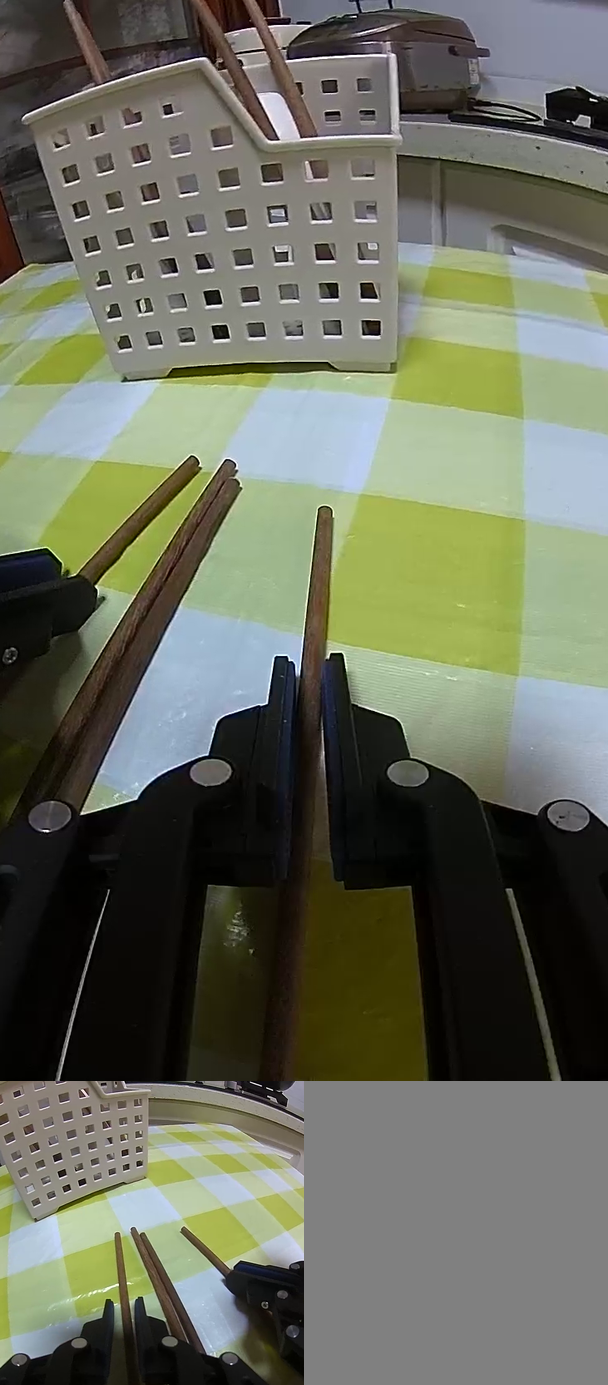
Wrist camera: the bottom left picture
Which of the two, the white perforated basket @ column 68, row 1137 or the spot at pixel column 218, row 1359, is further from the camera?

white perforated basket @ column 68, row 1137

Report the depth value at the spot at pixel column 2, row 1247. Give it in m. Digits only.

0.157

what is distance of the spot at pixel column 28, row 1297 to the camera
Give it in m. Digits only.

0.124

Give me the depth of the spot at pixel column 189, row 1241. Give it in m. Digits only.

0.169

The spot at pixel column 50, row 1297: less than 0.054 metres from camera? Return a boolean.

False

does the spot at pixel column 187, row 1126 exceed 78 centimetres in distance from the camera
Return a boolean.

False

